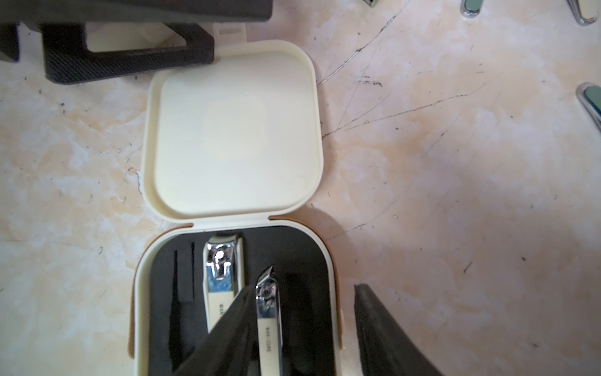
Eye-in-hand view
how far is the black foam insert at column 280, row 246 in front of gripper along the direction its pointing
3.4 cm
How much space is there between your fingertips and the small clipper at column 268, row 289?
3.0 cm
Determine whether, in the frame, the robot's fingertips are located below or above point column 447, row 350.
above
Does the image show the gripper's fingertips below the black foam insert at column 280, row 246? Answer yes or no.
yes
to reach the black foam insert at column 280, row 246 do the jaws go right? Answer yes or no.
no
